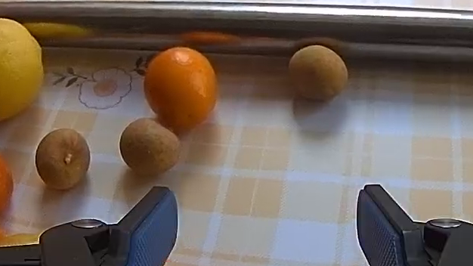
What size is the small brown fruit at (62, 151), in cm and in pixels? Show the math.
Physical size ≈ 2.9 cm
Edges: (62, 128), (62, 190)
Size in the image = 190 - 128 = 62 px
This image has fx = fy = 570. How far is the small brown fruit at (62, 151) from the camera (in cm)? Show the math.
Distance from the camera = focal length × physical size / size in the image = 570 × 2.9 / 62 = 26.7 cm
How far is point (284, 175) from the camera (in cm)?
25.6
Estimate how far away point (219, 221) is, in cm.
24.4
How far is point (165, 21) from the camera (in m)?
0.301
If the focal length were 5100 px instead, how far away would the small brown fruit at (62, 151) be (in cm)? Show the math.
Distance from the camera = focal length × physical size / size in the image = 5100 × 2.9 / 62 = 238.5 cm
